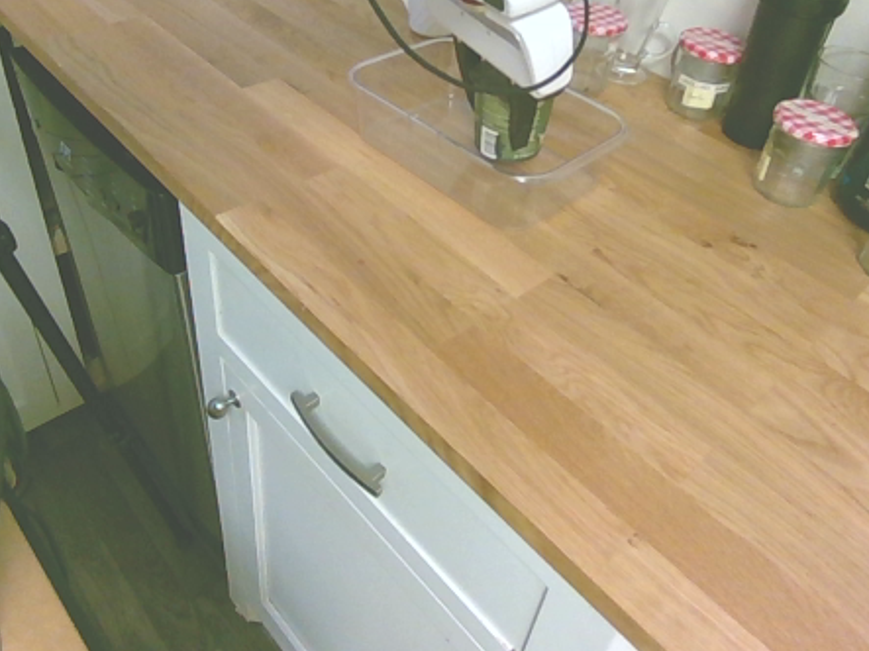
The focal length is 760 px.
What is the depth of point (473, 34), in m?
0.71
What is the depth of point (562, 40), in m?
0.63
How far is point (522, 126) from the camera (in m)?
0.75
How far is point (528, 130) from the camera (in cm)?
75.7
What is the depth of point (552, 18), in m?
0.62
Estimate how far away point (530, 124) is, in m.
0.75
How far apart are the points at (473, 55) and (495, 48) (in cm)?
8.1
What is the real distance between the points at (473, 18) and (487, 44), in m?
0.03
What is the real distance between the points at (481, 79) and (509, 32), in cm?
13.4
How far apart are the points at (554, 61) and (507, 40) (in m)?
0.05
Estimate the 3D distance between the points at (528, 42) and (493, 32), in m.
0.07
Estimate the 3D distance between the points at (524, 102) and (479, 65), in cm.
8.5
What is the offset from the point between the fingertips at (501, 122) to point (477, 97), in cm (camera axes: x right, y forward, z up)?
-2.4, 0.8, 2.8
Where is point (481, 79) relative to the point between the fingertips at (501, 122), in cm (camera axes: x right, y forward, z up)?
-2.1, -0.4, 4.4
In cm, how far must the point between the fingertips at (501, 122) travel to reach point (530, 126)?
4.9
